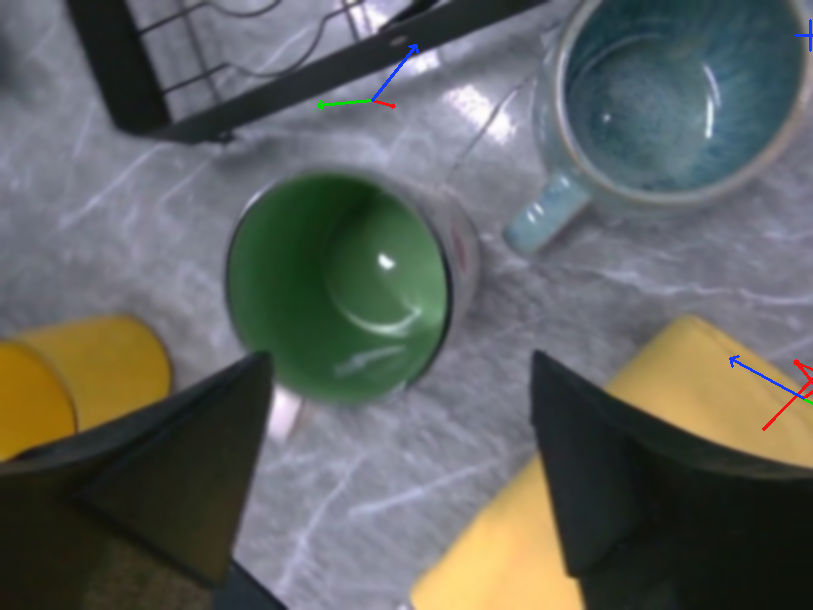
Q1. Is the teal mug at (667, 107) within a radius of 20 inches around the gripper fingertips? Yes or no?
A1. yes

